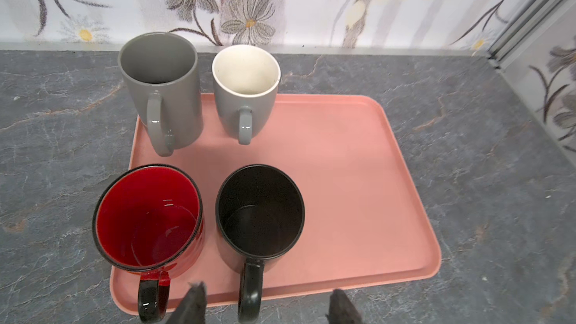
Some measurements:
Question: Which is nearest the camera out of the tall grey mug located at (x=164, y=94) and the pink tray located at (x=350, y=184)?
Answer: tall grey mug

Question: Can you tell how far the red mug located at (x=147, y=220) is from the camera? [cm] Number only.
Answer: 29.3

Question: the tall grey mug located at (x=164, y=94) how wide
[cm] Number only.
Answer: 7.6

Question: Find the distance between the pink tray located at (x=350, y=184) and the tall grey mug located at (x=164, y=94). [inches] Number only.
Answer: 10.3

